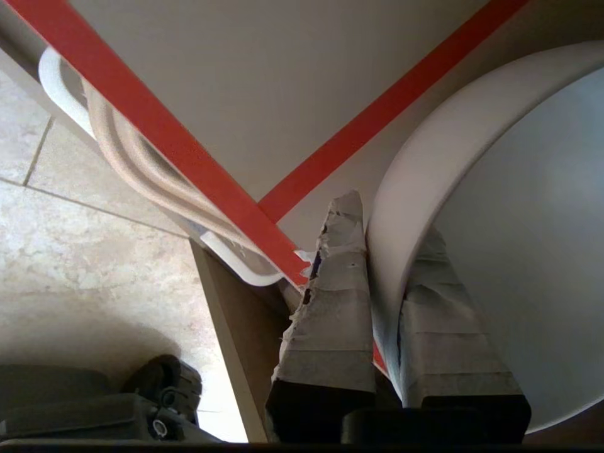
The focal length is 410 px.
Which has the larger distance to the camera, the spot at pixel (x=253, y=184) or the spot at pixel (x=228, y=296)?
a) the spot at pixel (x=253, y=184)
b) the spot at pixel (x=228, y=296)
b
What's the depth of the spot at pixel (x=49, y=421) in this frame?
a) 26.1 centimeters
b) 161.5 centimeters
c) 88.0 centimeters
d) 47.9 centimeters
d
Looking at this photo, what's the depth of the spot at pixel (x=234, y=364)?
a) 57.2 centimeters
b) 24.5 centimeters
c) 87.3 centimeters
d) 37.4 centimeters
d
For this image, is the spot at pixel (x=252, y=97) less than 6 centimeters away from the camera?
a) Yes
b) No
b
I want the one farther from the camera, the spot at pixel (x=47, y=328) or the spot at pixel (x=293, y=166).
a) the spot at pixel (x=47, y=328)
b) the spot at pixel (x=293, y=166)
a
How far from the spot at pixel (x=252, y=97) is the spot at pixel (x=293, y=166)?
2.5 centimeters
